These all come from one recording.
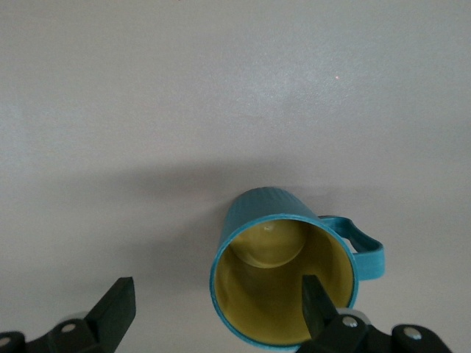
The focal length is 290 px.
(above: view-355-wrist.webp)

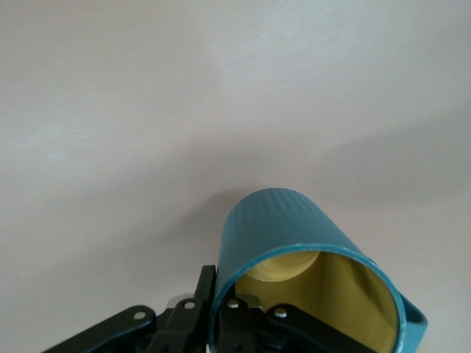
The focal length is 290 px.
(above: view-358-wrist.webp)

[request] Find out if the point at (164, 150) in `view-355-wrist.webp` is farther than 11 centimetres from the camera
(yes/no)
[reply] yes
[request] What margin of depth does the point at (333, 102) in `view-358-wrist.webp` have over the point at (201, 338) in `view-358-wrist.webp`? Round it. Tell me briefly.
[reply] Close to 17 centimetres.
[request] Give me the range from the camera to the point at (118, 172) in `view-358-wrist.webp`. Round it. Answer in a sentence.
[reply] I'd say 32 centimetres.
